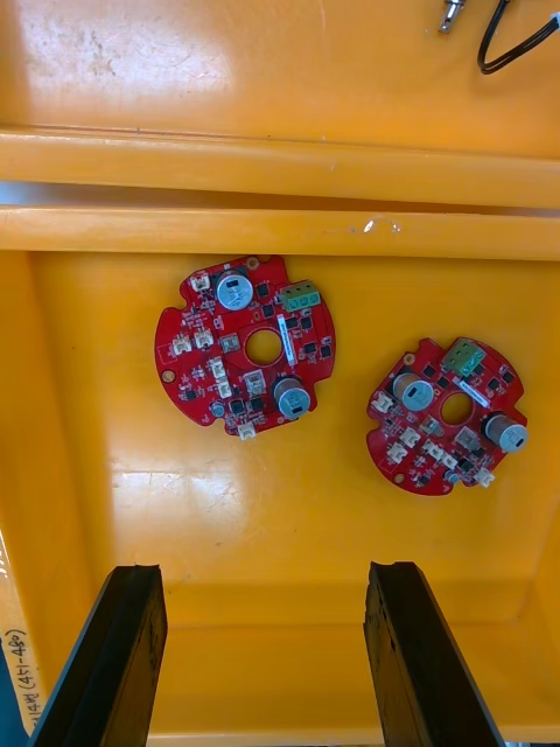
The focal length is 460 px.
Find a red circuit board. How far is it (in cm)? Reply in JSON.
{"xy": [193, 382], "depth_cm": 23.0}
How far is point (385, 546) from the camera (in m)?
0.296
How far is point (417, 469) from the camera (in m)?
0.254
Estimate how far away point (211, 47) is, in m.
0.188
